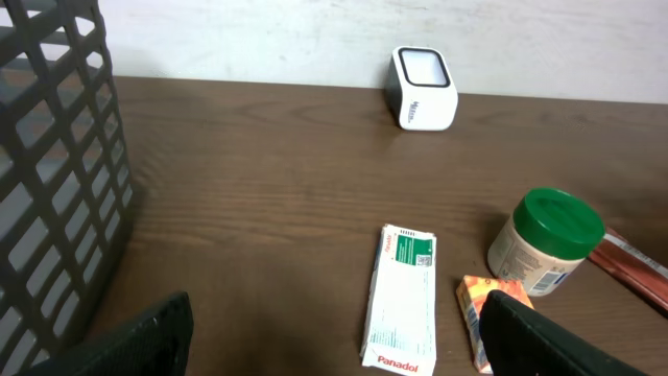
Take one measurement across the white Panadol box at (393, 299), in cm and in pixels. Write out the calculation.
Actual size ~ 5.2 cm
Edge pixels: (370, 296), (433, 304)
Apparent size = sqrt((433 - 370)**2 + (304 - 296)**2) = 64 px
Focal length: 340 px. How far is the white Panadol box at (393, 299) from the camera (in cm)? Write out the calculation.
Distance = focal length * actual size / apparent size = 340 * 5.2 / 64 = 27.6 cm
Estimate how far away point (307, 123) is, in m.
0.507
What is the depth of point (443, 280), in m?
0.324
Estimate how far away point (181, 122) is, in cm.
47.2
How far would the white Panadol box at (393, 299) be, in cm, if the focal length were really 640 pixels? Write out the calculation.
Distance = focal length * actual size / apparent size = 640 * 5.2 / 64 = 52.0 cm
